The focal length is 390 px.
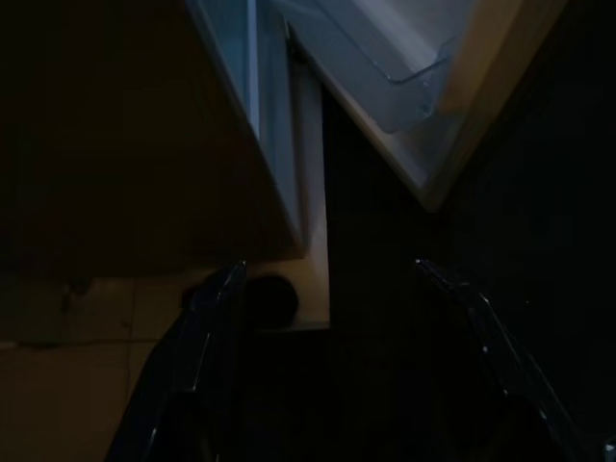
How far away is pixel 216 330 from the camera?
7.8cm

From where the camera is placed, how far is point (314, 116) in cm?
69.7

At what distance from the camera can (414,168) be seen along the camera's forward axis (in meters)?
0.568

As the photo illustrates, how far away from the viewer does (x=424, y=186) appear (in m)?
0.546

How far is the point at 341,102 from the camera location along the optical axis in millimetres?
666

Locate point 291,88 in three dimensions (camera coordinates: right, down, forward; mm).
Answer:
(-38, -258, 713)

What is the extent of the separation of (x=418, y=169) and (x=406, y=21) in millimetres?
195

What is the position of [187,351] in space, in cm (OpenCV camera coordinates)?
(-2.3, 2.2, 7.1)

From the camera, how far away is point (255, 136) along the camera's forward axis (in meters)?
0.307

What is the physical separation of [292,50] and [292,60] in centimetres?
2.1

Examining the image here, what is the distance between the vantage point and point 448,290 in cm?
8.7

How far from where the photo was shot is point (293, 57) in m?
0.735

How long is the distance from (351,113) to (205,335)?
0.614 meters

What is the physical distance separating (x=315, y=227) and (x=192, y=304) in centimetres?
56.1

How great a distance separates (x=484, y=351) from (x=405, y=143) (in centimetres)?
52.1

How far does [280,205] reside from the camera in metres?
0.440

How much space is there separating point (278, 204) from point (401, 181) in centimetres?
25.2

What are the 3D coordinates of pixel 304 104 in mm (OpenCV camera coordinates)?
(-13, -226, 707)
